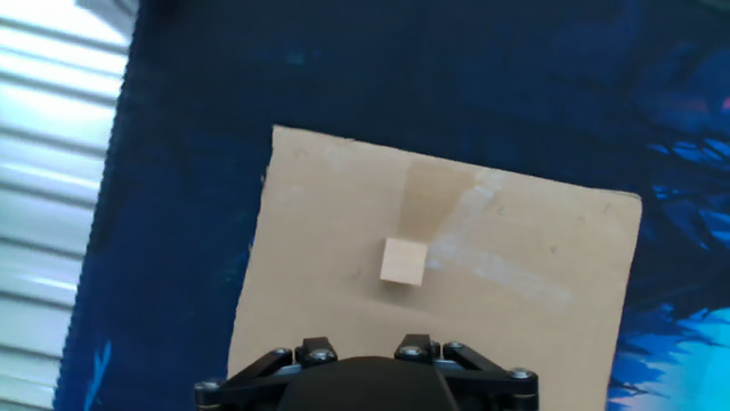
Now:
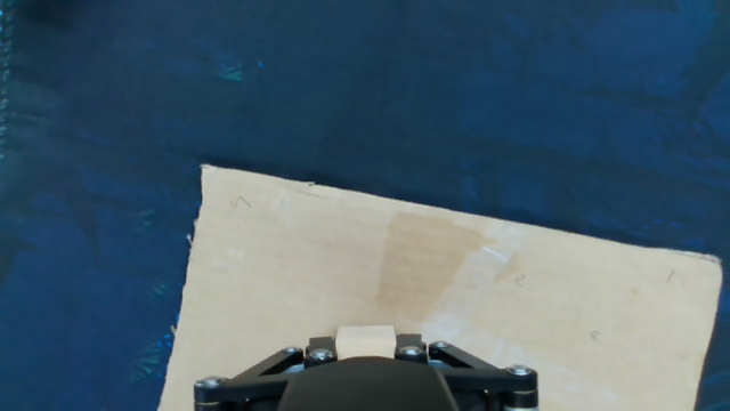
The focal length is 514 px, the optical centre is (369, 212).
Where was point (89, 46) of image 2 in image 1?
[191, 39]
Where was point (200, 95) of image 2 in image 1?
[271, 76]
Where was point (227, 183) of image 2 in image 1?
[291, 138]
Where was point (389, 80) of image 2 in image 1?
[408, 67]
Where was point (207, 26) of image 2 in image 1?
[277, 27]
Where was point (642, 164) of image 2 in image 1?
[585, 129]
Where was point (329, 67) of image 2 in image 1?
[364, 57]
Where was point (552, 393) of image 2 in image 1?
[522, 292]
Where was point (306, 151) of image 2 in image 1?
[348, 117]
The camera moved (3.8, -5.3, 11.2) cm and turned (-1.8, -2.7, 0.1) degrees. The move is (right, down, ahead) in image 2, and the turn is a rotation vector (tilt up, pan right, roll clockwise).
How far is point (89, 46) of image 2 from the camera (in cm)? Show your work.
Same point in image 1: (191, 39)
Lens distortion: small
Corrected for the turn = (191, 39) rotated by (1.8, 2.7, -0.1) degrees = (216, 24)
Disparity in x = 216 - 89 = 127 px
Pixels from centre = 216 - 369 = -153 px
Depth = (focal length * move right - pixels from centre * move ahead) / disparity = (514 * 3.8 - (-153) * 11.2) / 127 = (1953.2 - (-1713.6)) / 127 = 3666.8 / 127 = 28.9 cm
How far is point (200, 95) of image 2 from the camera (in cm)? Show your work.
Same point in image 1: (271, 76)
Lens distortion: small
Corrected for the turn = (271, 76) rotated by (1.8, 2.7, -0.1) degrees = (295, 60)
Disparity in x = 295 - 200 = 95 px
Pixels from centre = 295 - 369 = -74 px
Depth = (focal length * move right - pixels from centre * move ahead) / disparity = (514 * 3.8 - (-74) * 11.2) / 95 = (1953.2 - (-828.8)) / 95 = 2782 / 95 = 29.3 cm
